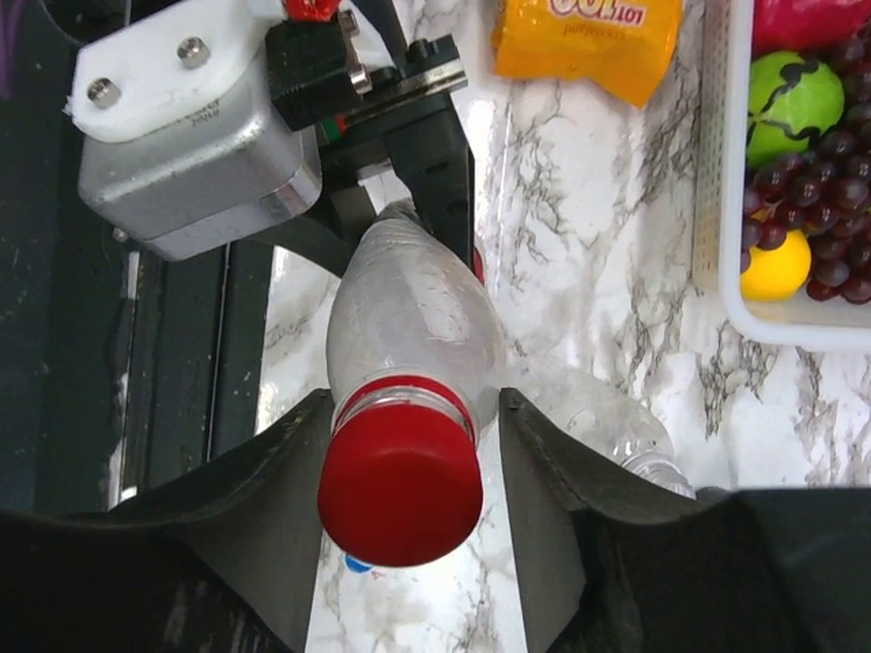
If the orange snack pack at column 615, row 44 were knocked directly away from the labelled bottle at column 415, row 346, would it slide toward the left or right edge of the picture?

right

Which of the image's two halves, left or right, should you print if you want the orange snack pack at column 615, row 44 out of the print?

left

If a grayscale depth render shows close things white and distant things black, which would be blacker, the labelled bottle at column 415, row 346 or the orange snack pack at column 615, row 44?

the orange snack pack

Dragging both straight at the camera, does the orange snack pack at column 615, row 44 reach it after the labelled bottle at column 415, row 346?

yes

